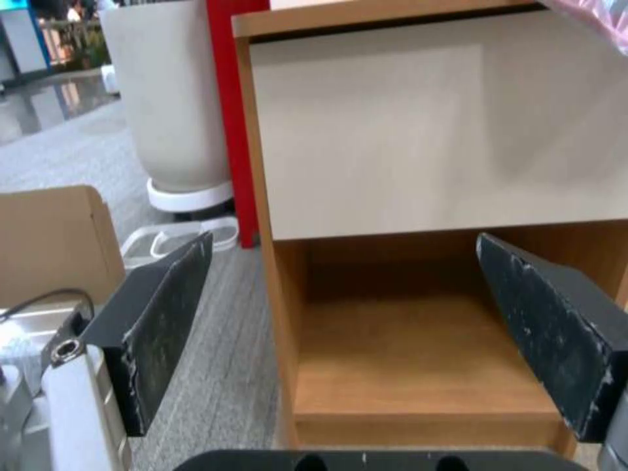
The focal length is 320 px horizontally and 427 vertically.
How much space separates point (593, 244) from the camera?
37.4 cm

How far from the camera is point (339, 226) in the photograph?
33.1 centimetres

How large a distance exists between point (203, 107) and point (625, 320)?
942 mm

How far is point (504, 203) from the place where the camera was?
1.008 feet

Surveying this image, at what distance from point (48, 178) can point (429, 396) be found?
1.90 metres

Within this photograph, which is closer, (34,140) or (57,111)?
(34,140)

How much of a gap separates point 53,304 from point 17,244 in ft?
0.45

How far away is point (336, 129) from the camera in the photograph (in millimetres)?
294

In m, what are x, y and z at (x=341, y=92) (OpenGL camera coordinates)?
(0.025, 0.094, -0.281)

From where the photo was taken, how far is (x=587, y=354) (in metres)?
0.07

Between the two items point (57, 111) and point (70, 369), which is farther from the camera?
point (57, 111)

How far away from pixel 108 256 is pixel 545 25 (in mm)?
853

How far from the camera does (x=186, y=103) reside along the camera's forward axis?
2.861ft

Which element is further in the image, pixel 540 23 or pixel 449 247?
pixel 449 247

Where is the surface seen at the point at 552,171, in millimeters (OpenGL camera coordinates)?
(219, 44, -291)

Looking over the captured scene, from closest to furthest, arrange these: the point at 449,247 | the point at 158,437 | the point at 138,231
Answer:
the point at 158,437
the point at 449,247
the point at 138,231

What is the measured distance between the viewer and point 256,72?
282 millimetres

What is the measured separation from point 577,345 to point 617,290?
372mm

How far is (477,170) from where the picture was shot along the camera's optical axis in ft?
0.98

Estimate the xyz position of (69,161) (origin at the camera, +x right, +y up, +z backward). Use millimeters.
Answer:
(-1370, 310, -1778)

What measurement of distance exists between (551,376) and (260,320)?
0.64 metres

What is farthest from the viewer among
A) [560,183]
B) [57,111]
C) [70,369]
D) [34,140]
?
[57,111]

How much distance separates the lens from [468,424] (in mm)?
427
